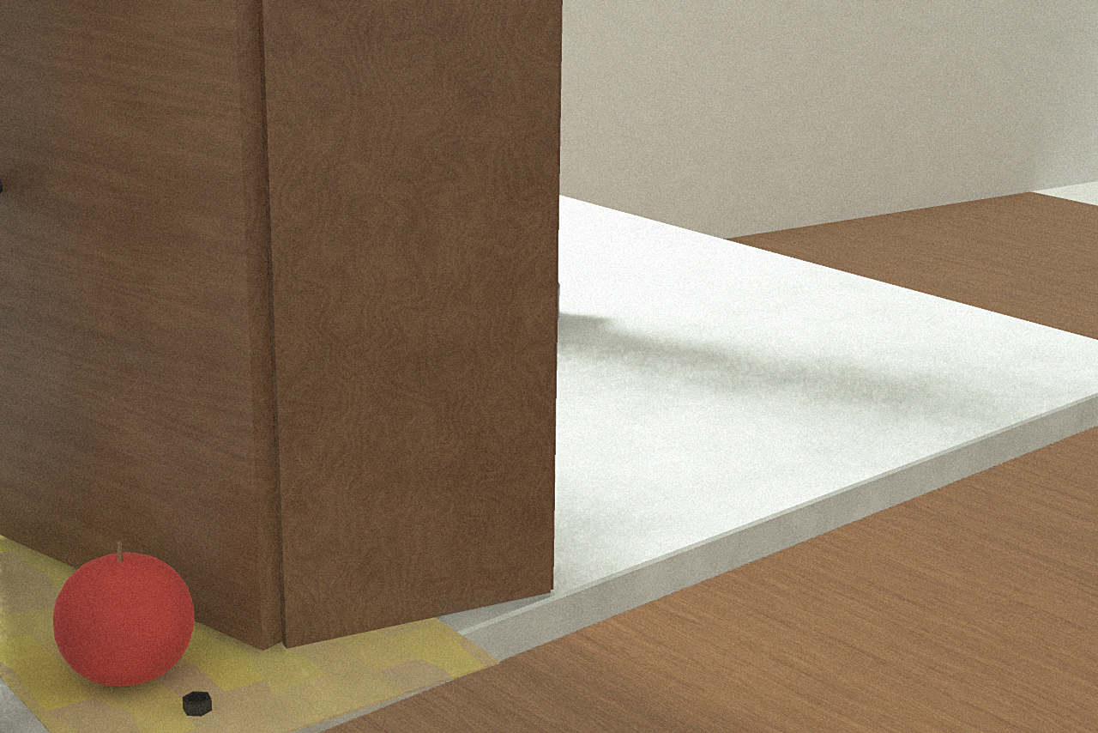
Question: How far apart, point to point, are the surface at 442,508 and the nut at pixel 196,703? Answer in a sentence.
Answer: Measured point to point, the surface at 442,508 and the nut at pixel 196,703 are 17.1 cm apart.

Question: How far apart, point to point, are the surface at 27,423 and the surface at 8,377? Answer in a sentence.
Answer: Measured point to point, the surface at 27,423 and the surface at 8,377 are 2.9 cm apart.

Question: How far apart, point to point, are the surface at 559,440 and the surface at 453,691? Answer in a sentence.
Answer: Measured point to point, the surface at 559,440 and the surface at 453,691 are 145.5 cm apart.

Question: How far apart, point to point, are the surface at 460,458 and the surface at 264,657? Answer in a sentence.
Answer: Measured point to point, the surface at 460,458 and the surface at 264,657 are 14.7 cm apart.

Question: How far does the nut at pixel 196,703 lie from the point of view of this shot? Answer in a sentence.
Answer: The nut at pixel 196,703 lies at roughly 88.2 cm from the camera.

